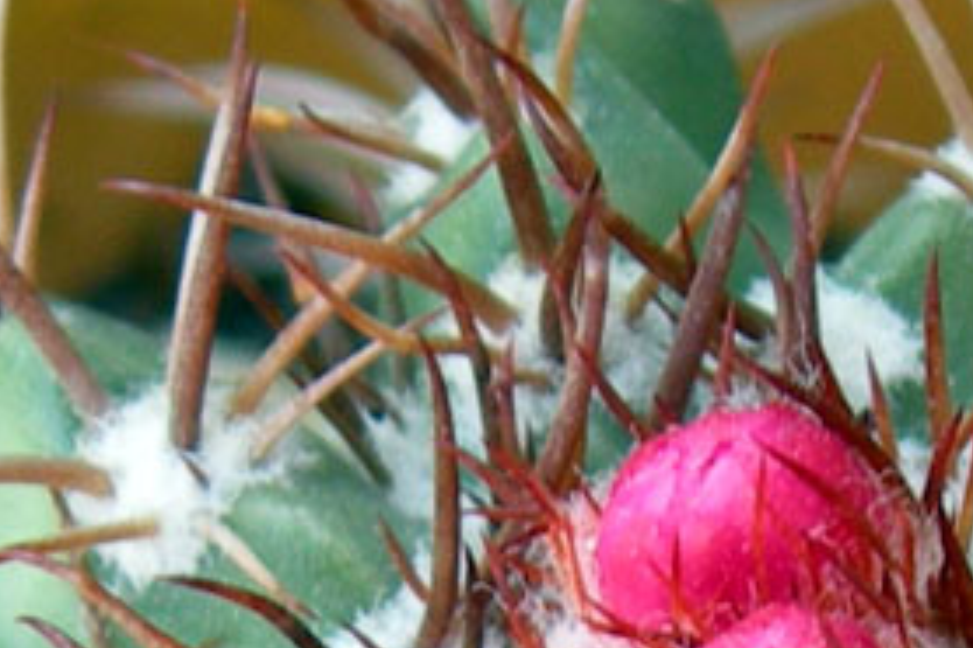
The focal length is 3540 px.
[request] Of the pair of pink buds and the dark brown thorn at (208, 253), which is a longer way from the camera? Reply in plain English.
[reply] Depth comparison of the pair of pink buds and the dark brown thorn at (208, 253): the farther is the dark brown thorn.
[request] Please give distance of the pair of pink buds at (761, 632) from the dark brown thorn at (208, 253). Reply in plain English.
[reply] The pair of pink buds at (761, 632) and the dark brown thorn at (208, 253) sit about 1.6 inches from each other.
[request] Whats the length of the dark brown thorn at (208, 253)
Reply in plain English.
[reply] The span of the dark brown thorn at (208, 253) along its longest direction is 0.8 inches.
